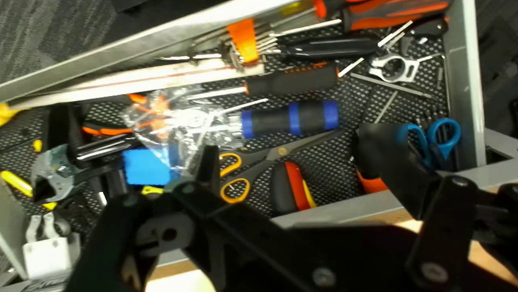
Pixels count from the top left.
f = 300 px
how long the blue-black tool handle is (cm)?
12.4 cm
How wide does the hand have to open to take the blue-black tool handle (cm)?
3.7 cm
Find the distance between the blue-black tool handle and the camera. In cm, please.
37.0 cm
